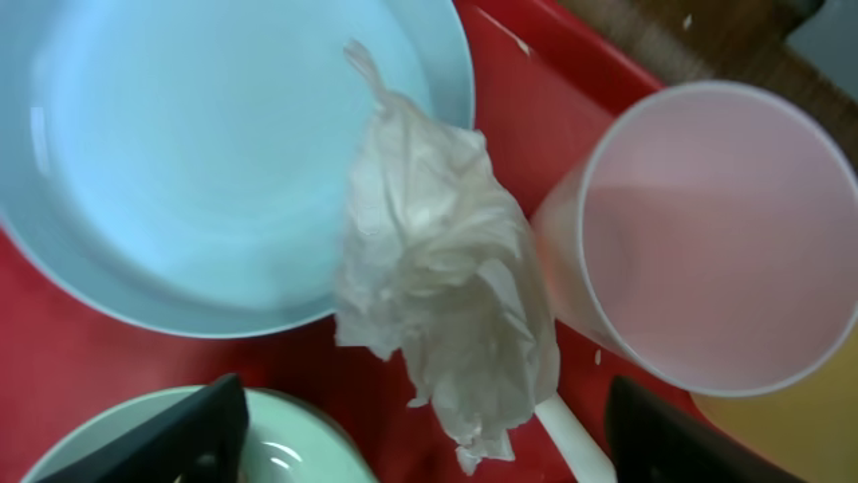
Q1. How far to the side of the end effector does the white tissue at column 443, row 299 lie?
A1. Right: 4 millimeters

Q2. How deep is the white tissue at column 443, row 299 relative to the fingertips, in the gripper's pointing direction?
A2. 31 millimeters

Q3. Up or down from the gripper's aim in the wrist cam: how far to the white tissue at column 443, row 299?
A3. Up: 5 millimeters

